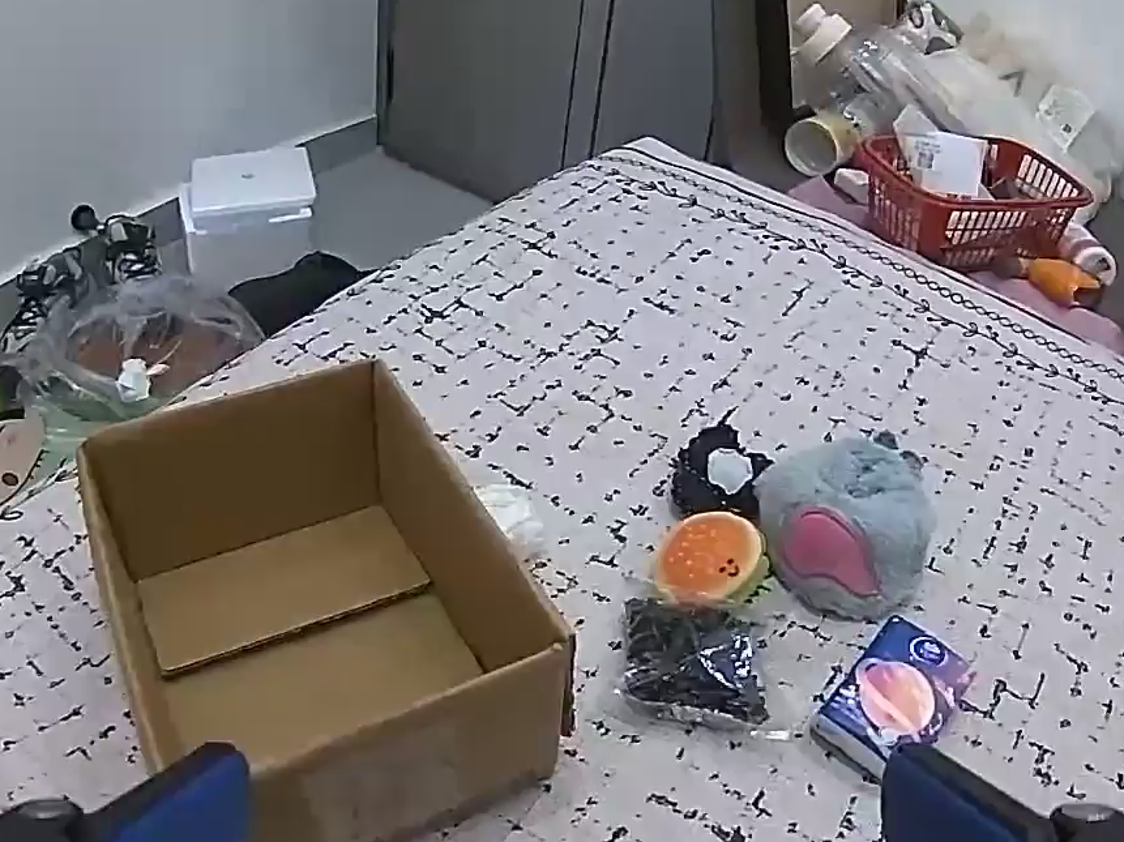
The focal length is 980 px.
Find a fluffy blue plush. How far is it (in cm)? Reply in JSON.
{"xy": [843, 505], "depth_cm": 44.8}
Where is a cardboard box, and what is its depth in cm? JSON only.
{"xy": [315, 599], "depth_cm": 45.8}
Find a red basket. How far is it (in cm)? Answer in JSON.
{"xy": [945, 229], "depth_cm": 73.9}
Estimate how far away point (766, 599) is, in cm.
48.2
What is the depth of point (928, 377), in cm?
62.7
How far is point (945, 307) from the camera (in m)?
0.69
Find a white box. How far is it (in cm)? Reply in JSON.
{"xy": [242, 205], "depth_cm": 131.7}
